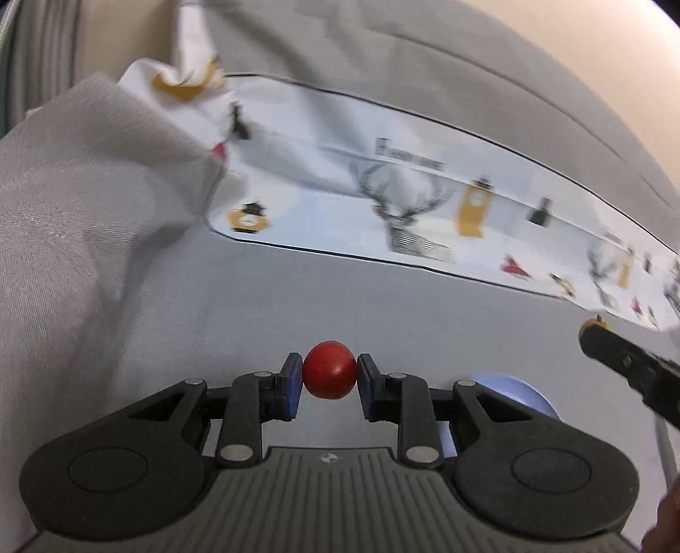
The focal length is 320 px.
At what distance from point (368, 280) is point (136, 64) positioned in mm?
387

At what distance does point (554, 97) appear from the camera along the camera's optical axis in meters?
0.422

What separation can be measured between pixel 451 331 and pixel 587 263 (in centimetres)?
56.7

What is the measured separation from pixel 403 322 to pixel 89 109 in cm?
37.6

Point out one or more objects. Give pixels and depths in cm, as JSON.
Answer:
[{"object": "small round glossy red fruit", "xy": [330, 369], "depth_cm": 13.7}, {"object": "crumpled grey fabric", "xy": [85, 192], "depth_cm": 15.7}, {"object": "pale blue rounded container", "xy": [527, 394], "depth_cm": 31.2}, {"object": "smooth grey tabletop", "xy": [255, 306], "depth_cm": 32.8}]

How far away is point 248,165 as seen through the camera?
45.7cm

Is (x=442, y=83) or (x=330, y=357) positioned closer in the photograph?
(x=330, y=357)

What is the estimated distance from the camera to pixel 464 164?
499 millimetres

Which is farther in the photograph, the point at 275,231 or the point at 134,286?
the point at 275,231

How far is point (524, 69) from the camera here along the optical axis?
1.308ft

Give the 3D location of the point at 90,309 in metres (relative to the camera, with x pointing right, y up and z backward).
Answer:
(-0.146, -0.015, -0.150)

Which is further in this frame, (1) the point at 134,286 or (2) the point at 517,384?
(2) the point at 517,384

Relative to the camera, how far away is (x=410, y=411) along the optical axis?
79mm

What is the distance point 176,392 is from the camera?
8.5 cm

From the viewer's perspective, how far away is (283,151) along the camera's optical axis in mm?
444

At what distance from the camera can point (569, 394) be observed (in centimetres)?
34.9

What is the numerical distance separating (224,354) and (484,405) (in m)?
0.244

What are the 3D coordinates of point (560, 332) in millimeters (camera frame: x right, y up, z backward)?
(404, -85, -444)
